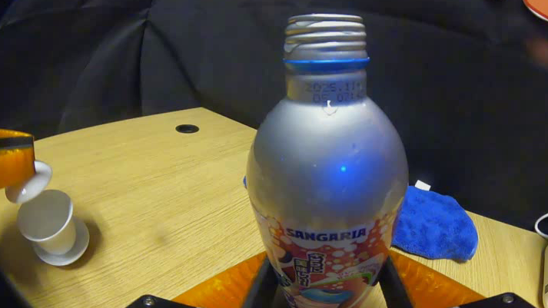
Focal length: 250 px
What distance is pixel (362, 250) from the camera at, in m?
Close to 0.074 m.
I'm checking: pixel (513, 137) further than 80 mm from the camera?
Yes
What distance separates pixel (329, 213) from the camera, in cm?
Pixel (329, 213) sits about 6.5 cm away.
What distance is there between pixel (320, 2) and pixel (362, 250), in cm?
roughly 38.5 cm
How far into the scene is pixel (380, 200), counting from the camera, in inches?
2.6 in or so.
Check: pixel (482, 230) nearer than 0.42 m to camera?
Yes
